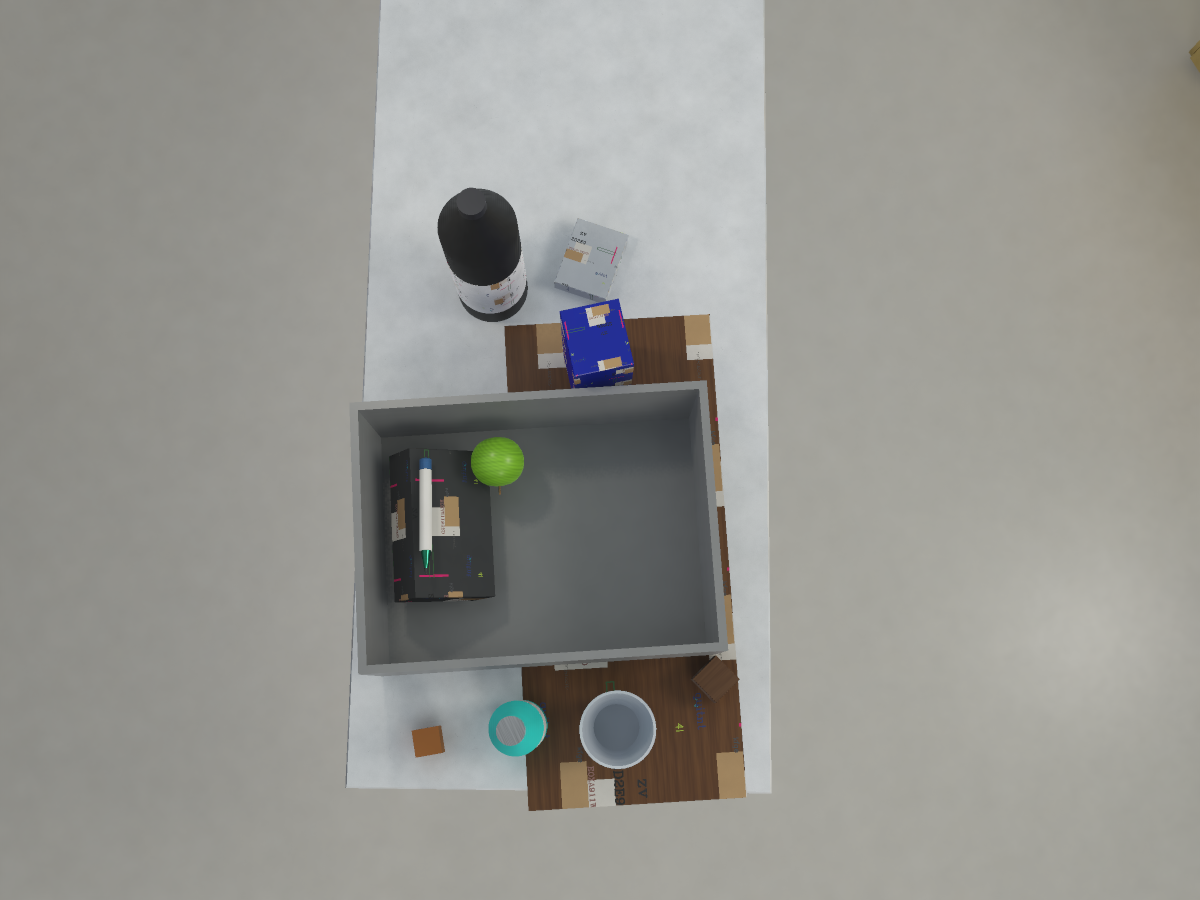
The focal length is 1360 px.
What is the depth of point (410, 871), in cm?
239.8
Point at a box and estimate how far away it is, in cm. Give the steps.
Pixel: (451, 529)
Edge pixels: (439, 449), (444, 600)
Size in the image = sqrt((444 - 439)^2 + (600 - 449)^2) = 151 px
True size ≈ 17.6 cm
Depth = focal length * true size / size in the image = 1360 * 17.6 / 151 = 158.5 cm
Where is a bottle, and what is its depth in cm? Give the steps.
Pixel: (484, 253)
Edge pixels: (447, 261), (521, 248)
Size in the image = sqrt((521 - 447)^2 + (261 - 248)^2) = 75 px
True size ≈ 8.5 cm
Depth = focal length * true size / size in the image = 1360 * 8.5 / 75 = 154.1 cm
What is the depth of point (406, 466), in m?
1.582
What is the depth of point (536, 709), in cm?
150.9
